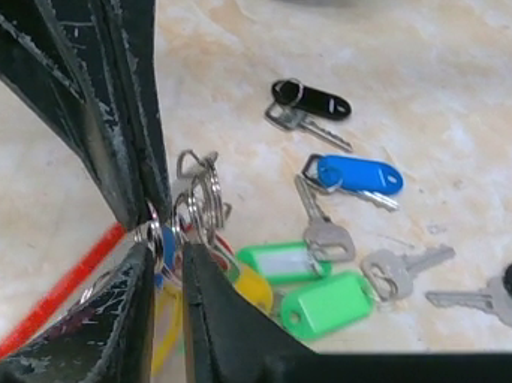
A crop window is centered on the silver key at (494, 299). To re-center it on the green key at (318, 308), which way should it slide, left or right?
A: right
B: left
B: left
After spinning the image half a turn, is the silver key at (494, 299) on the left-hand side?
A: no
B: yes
B: yes
